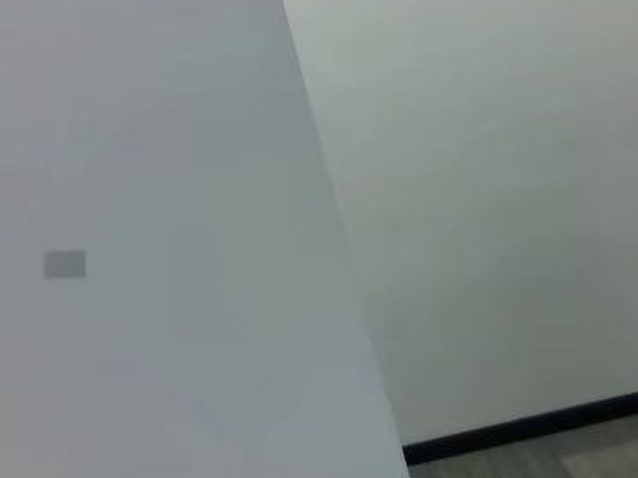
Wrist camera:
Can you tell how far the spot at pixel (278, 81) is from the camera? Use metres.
0.76 metres
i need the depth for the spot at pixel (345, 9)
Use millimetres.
1817 millimetres
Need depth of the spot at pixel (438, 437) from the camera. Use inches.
80 inches
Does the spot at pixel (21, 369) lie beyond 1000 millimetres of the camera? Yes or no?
No
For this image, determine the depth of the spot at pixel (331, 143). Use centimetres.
187 centimetres
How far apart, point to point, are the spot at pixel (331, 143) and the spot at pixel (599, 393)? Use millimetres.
708 millimetres
